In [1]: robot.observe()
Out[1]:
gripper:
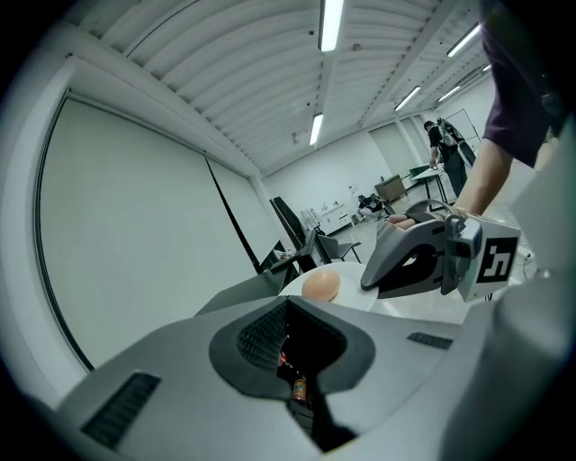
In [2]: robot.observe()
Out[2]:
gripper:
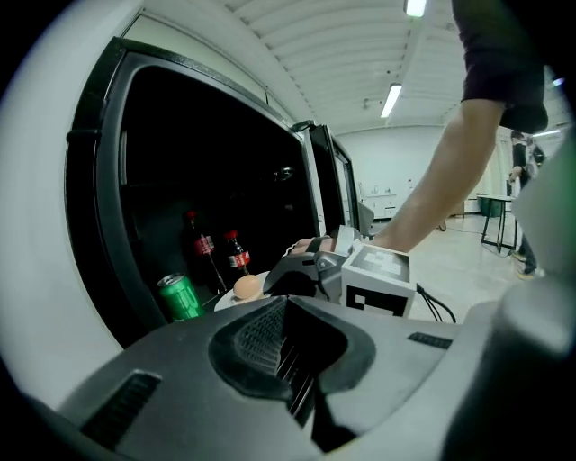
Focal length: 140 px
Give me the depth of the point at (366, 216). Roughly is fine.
1.4 m
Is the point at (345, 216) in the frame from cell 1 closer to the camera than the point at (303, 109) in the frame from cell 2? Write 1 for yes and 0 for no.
0
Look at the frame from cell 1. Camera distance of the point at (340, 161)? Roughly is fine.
4.3 m
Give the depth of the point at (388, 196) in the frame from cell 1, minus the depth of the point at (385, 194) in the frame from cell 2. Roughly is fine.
0.6 m
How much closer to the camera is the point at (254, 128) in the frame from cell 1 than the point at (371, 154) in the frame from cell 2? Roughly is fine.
1.2 m
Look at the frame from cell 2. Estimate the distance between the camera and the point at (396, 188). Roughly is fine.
3.3 m
